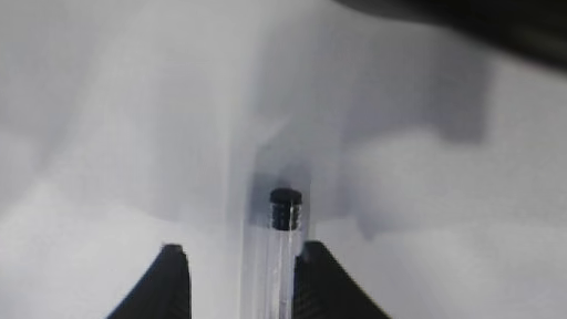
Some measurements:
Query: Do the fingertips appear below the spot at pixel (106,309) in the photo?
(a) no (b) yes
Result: a
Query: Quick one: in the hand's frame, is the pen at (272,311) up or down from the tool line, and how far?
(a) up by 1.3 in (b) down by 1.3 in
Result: b
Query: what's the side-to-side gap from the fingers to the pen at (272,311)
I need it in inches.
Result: Right by 0.4 in
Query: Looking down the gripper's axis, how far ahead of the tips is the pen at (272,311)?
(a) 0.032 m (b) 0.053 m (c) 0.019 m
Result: c
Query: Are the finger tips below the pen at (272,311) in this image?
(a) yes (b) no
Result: b
